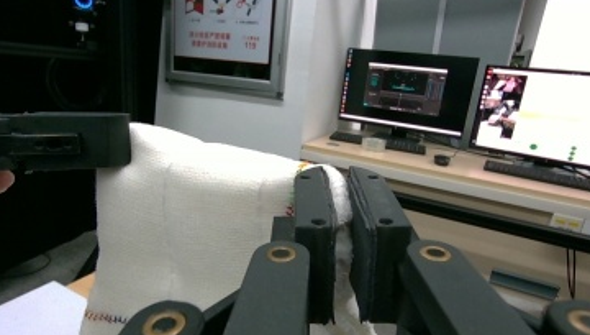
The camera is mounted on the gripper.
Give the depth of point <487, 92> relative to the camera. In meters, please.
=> approx. 1.48 m
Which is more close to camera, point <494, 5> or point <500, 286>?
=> point <500, 286>
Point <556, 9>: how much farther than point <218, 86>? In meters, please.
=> approx. 0.84 m
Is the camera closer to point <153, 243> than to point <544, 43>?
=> yep
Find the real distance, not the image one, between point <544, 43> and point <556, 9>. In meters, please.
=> approx. 0.23 m
